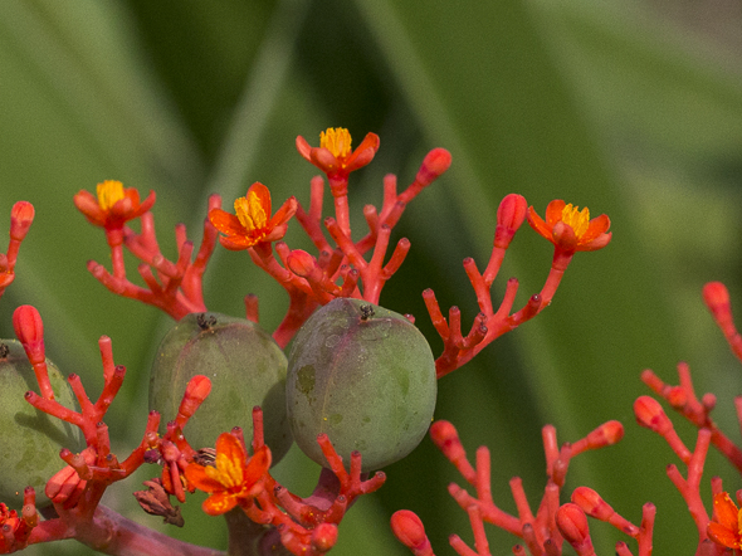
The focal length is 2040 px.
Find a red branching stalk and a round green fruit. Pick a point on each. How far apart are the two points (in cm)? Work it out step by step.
Red branching stalk: pixel (727, 513), depth ~ 17.3 cm
Round green fruit: pixel (360, 383), depth ~ 16.6 cm
Gap across the image ~ 3.3 cm
Depth gap = 17.3 - 16.6 = 0.7 cm
Total distance = sqrt(gap across the image**2 + depth gap**2) = sqrt(3.3**2 + 0.7**2) = 3.4 cm
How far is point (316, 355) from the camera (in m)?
0.168
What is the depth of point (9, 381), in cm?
17.1
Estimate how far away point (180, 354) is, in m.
0.173
